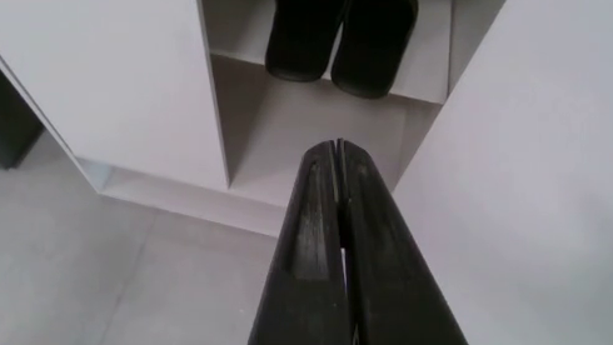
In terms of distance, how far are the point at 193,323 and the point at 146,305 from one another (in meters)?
0.098

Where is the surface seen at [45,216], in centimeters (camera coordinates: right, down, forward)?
(-55.3, 9.4, 85.6)

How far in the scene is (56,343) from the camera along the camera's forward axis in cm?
75.0

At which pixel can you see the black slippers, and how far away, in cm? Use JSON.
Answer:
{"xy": [335, 20], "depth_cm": 53.5}

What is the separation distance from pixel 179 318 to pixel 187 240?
155 mm

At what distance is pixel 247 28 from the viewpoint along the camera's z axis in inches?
22.42

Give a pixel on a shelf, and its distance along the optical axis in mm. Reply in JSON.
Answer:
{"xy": [233, 39], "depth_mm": 561}

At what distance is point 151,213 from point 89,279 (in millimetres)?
175

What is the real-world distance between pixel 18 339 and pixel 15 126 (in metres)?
0.421

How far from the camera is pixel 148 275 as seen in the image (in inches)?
32.08

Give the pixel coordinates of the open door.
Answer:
(586, 140)

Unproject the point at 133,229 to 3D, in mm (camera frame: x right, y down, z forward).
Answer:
(-367, 121, 860)

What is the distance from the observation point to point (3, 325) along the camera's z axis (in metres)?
0.756

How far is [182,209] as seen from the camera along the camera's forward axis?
88.7cm

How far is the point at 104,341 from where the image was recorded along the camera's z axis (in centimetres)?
75.6

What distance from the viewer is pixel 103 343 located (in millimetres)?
755

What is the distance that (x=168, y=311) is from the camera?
2.575 feet
